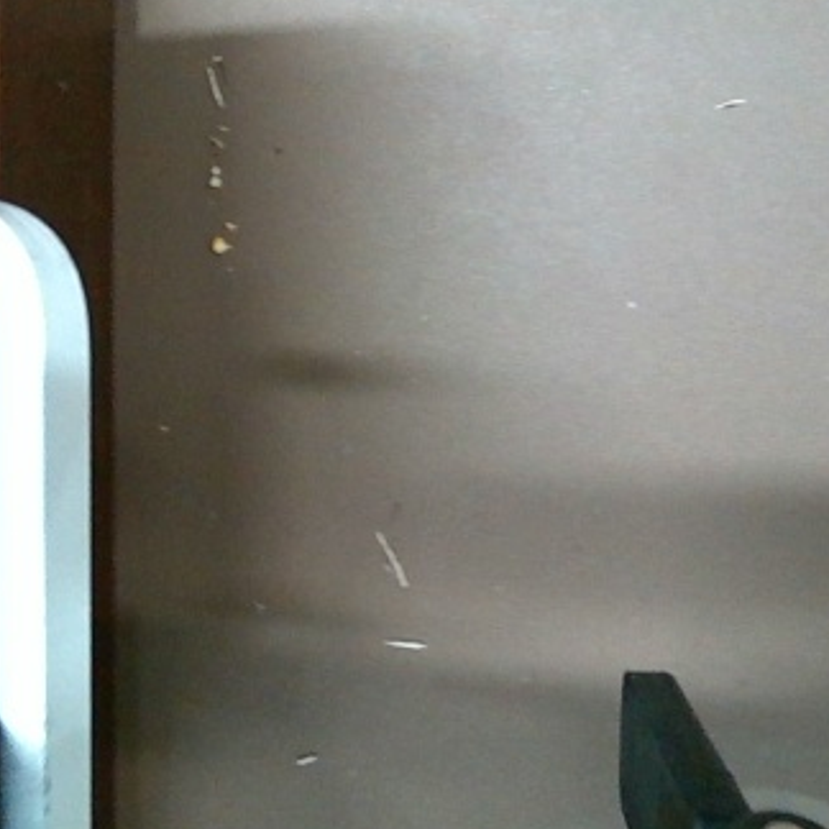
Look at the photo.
Query: What's the left-right, up-down, front-back correction to get the jaws on the white handle near (24, 272)? Give it in mm.
Result: left by 39; up by 71; back by 27
